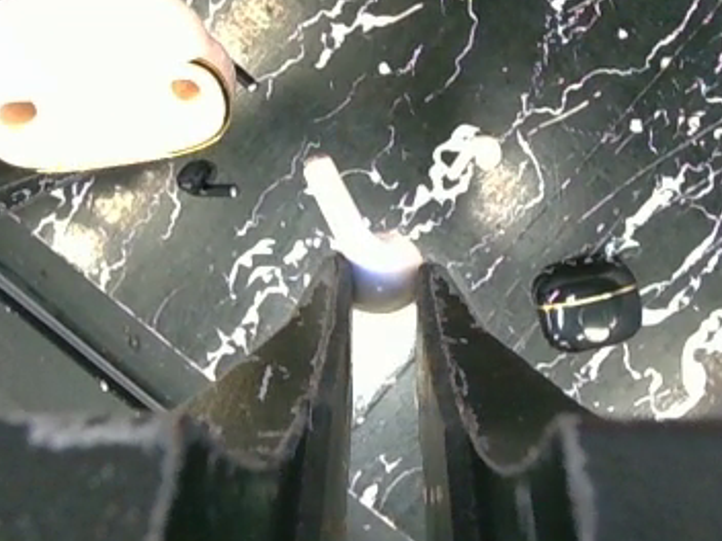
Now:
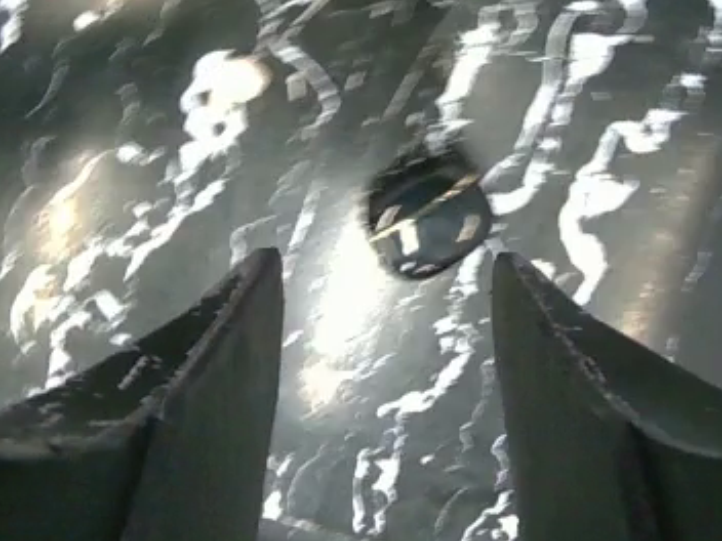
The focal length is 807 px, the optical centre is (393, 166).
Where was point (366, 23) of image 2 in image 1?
[594, 145]
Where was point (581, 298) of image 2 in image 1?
[675, 412]
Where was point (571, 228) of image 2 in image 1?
[689, 355]
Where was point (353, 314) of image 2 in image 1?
hidden
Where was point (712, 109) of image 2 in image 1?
out of view
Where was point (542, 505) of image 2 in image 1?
on the gripper
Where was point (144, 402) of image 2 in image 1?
on the gripper
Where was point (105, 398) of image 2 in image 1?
on the gripper
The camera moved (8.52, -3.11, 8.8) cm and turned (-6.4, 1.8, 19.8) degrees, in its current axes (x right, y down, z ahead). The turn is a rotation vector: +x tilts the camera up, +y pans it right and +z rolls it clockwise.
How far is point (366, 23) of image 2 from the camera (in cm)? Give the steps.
Same point in image 1: (594, 145)
Lens distortion: small
With the camera's turn undone = (594, 145) rotated by (6.4, -1.8, -19.8) degrees = (536, -7)
Parallax in x = 536 - 366 = 170 px
Pixels from centre = 536 - 393 = 143 px
Depth = (focal length * move right - pixels from centre * move ahead) / parallax = (807 * 8.52 - 143 * 8.8) / 170 = (6875.64 - 1258.4) / 170 = 5617.24 / 170 = 33.0 cm
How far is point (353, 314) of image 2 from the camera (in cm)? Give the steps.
Same point in image 1: hidden, so can't triangulate
Depth by eye ~ 36.1 cm
